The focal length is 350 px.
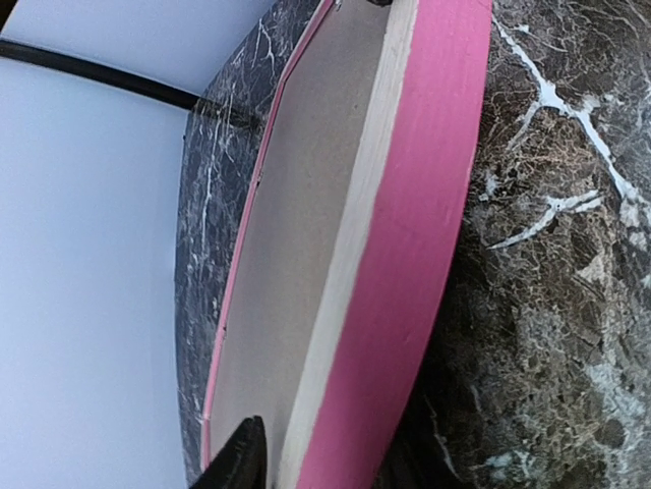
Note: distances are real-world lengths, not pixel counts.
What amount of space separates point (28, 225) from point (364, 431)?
63.9 centimetres

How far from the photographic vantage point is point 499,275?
177mm

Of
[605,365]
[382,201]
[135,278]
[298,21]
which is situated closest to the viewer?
[382,201]

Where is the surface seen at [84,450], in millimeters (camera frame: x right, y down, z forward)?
(-369, 326, 403)

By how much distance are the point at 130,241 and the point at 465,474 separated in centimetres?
61.2

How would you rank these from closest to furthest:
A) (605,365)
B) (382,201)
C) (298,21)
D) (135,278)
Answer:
(382,201), (605,365), (298,21), (135,278)

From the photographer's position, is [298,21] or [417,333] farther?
[298,21]

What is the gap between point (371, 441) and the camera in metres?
0.067

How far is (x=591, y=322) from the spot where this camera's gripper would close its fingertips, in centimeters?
14.1

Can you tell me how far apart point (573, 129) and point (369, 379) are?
0.181m

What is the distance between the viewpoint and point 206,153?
0.553 metres

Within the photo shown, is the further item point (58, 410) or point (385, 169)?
point (58, 410)

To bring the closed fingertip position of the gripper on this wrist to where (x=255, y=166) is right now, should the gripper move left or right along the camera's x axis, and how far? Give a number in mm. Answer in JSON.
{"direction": "left", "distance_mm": 75}

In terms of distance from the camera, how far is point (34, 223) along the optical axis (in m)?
0.462

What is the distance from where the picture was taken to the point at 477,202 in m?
0.194

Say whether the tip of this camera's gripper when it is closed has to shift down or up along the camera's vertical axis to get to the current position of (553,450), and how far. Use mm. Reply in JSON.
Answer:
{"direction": "down", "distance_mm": 53}

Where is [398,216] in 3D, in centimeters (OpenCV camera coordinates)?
(1.5, -0.5, 6.2)

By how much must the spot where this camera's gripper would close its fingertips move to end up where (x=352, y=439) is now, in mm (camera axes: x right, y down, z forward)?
(5, -13, -26)

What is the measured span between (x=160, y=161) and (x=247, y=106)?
310 mm

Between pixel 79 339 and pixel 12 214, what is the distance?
248mm

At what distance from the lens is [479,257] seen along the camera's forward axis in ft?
0.620

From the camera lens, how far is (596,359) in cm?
12.7

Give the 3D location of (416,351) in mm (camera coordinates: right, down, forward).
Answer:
(20, 21, 66)

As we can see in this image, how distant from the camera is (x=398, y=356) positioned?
6.5cm

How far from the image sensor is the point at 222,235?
452 millimetres

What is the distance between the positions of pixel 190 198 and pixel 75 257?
232 millimetres

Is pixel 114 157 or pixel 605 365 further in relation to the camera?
pixel 114 157
